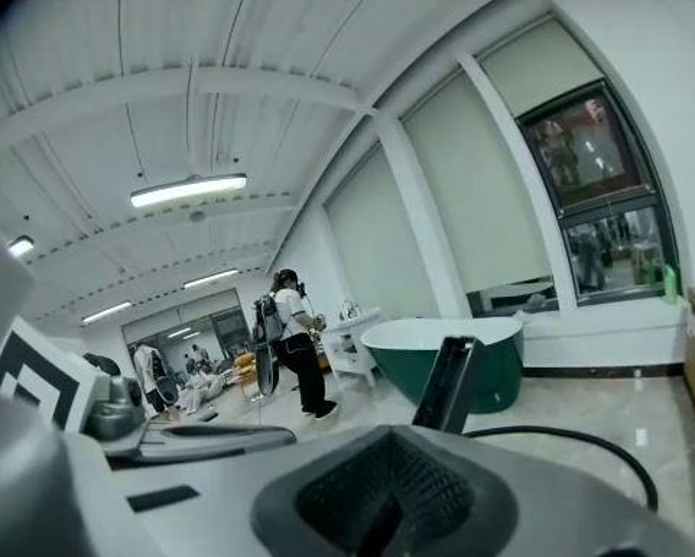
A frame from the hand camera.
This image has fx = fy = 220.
The estimated depth of the spot at pixel (452,165) from the camera is 161 cm.
Looking through the camera, the spot at pixel (451,156) is about 161 cm away.
The distance between the camera and the spot at pixel (416,169) comes out to 185 cm.
